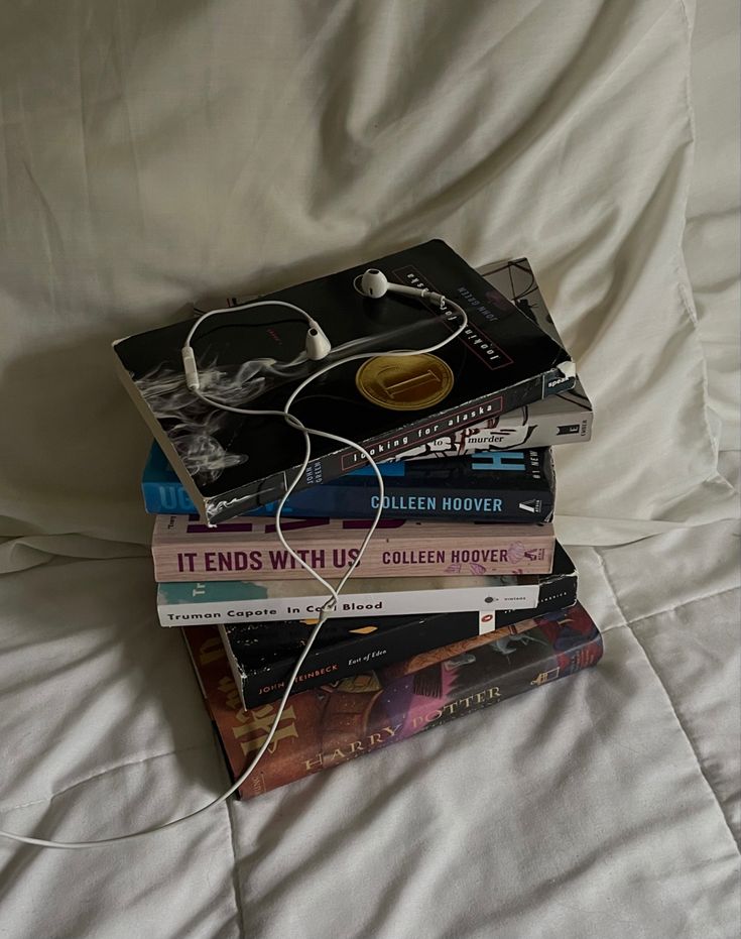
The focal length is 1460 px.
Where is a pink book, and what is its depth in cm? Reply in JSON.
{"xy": [343, 546], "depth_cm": 73.8}
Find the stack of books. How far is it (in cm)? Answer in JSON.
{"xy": [428, 544], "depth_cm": 74.5}
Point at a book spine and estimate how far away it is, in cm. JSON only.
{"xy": [388, 701], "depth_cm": 75.5}
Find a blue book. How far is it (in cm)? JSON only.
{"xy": [404, 489], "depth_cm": 73.2}
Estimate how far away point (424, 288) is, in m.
0.77
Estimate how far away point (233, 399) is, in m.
0.72
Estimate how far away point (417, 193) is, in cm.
78.9
